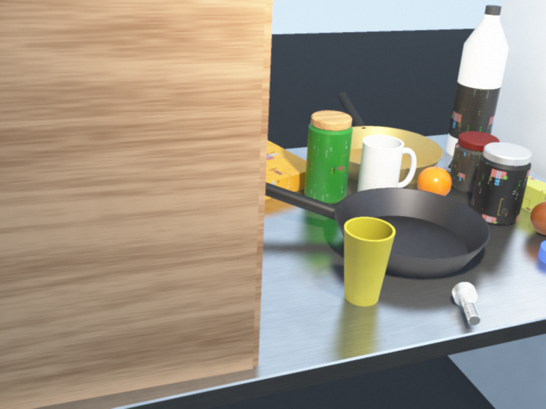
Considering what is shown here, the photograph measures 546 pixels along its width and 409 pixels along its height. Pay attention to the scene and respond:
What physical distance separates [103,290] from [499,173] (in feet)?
2.265

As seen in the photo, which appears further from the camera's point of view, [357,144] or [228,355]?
[357,144]

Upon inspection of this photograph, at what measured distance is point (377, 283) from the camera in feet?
2.715

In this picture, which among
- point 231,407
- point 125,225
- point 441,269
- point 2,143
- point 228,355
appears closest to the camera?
point 2,143

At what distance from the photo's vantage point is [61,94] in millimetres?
525

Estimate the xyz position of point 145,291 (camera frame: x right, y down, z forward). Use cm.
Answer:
(-12.8, 8.8, 63.4)

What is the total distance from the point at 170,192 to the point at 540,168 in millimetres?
1001

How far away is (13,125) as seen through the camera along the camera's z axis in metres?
0.525

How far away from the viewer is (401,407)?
61.85 inches

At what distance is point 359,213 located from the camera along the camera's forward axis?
1.057 m

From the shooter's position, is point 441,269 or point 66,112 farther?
point 441,269

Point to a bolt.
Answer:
[467,301]

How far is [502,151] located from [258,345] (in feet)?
1.873

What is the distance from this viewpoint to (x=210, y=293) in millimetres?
659

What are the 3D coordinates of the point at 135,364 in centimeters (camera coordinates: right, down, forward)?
(-14.7, 17.1, 67.0)

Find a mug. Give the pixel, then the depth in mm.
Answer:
[383, 163], 1070 mm

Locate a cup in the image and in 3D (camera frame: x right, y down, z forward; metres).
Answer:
(366, 258), at (0.119, 0.069, 0.802)

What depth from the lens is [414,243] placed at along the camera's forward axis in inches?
39.19

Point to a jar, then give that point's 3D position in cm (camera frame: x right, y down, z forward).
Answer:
(328, 156), at (9.5, -8.2, 107.3)

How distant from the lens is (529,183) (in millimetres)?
1125

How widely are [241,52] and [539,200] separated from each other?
75.0 centimetres
